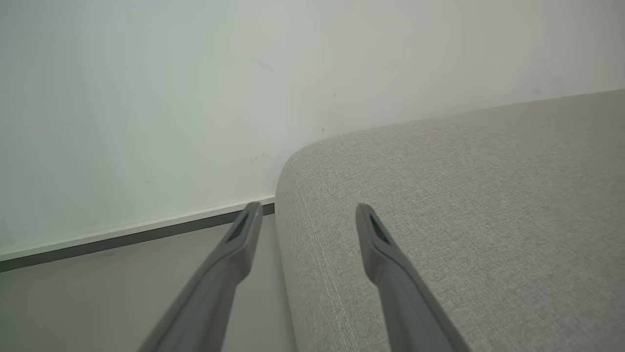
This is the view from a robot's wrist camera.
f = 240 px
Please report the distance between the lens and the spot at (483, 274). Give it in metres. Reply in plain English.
0.174 metres or so.
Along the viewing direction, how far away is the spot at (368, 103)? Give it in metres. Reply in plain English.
Looks like 0.632 metres.
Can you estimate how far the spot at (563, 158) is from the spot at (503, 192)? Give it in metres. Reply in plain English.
My estimate is 0.109 metres.
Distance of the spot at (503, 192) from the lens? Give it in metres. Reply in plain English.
Roughly 0.228 metres.
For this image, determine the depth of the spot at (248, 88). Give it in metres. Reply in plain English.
Maybe 0.543 metres.
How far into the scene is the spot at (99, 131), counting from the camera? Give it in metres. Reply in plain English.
Estimated at 0.517 metres.
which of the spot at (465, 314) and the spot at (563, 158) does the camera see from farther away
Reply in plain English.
It's the spot at (563, 158).
